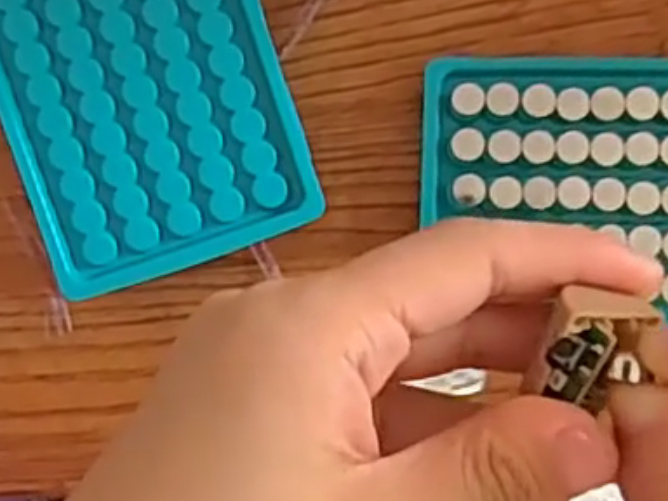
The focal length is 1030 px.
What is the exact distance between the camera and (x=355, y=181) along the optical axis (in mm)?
386

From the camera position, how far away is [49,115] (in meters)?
0.349

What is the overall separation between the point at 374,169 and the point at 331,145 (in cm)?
1.9

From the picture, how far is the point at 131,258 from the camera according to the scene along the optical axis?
13.95 inches

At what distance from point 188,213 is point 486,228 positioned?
0.611ft

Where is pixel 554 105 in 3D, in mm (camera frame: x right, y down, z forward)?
(75, -50, 363)

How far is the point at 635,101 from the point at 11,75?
0.701 ft

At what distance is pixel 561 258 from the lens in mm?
183

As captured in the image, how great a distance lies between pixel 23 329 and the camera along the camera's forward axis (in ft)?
1.292

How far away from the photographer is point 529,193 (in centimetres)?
36.6

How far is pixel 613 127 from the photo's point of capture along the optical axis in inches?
14.28

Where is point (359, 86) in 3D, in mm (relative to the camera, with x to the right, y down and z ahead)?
(8, -61, 385)

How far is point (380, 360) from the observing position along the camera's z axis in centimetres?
17.3

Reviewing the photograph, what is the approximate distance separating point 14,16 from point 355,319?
0.226 m

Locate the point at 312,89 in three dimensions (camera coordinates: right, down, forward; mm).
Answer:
(-9, -60, 386)

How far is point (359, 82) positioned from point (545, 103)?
68mm

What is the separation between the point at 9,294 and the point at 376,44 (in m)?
0.171

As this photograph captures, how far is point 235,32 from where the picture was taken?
0.347 meters
